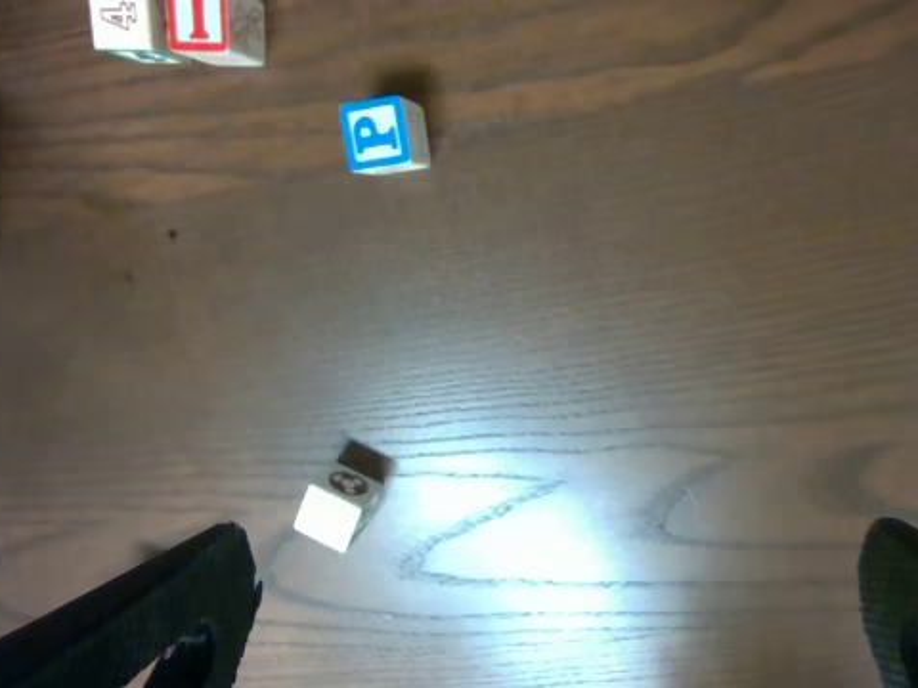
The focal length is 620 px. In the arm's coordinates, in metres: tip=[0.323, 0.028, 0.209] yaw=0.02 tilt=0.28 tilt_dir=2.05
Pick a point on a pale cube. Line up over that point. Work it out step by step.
Pale cube: pixel (117, 29)
Going straight down, the gripper lands at: (605, 332)
Offset right in the picture ≈ -0.225 m
Offset up in the picture ≈ 0.141 m
Picture right, in the arm's axes = (cos(yaw), sin(yaw)) = (cos(0.02), sin(0.02)) = (1.000, 0.020)
Picture up, in the arm's axes = (-sin(yaw), cos(yaw)) = (-0.020, 1.000)
Move = offset right × picture right + offset up × picture up = -0.225 × (1.000, 0.020) + 0.141 × (-0.020, 1.000) = (-0.228, 0.136) m
New position = tip + move = (0.323, 0.028) + (-0.228, 0.136) = (0.095, 0.164) m
Distance to move = √((-0.228)² + 0.136²) = 0.265 m
Lined up before the move (within 0.02 m)? 0.265 ≥ 0.02, so no
